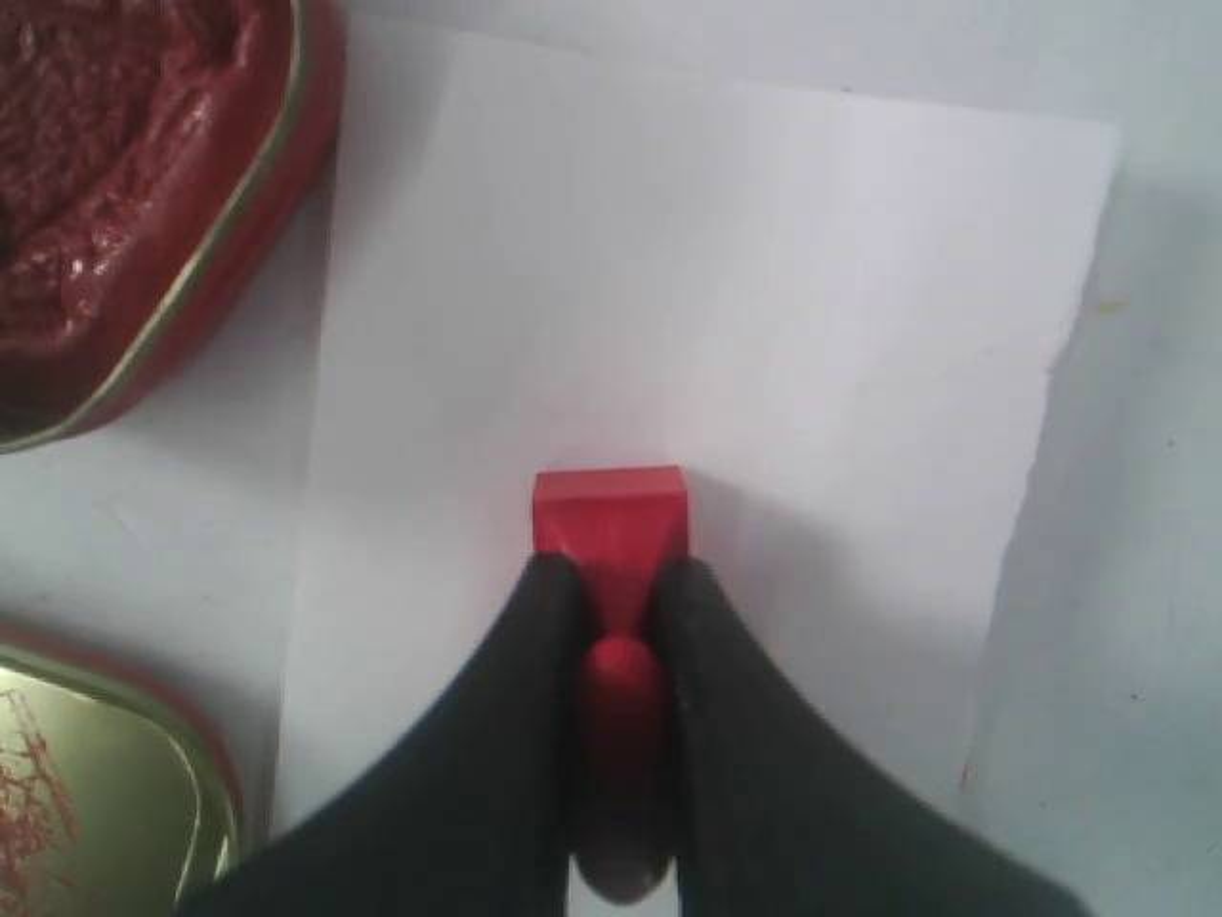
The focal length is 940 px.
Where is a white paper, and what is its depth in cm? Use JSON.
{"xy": [764, 289], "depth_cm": 12.7}
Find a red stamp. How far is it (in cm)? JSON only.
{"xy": [610, 522], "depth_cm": 11.9}
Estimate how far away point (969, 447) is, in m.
0.131
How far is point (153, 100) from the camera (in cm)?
10.9
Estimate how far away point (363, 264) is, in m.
0.125
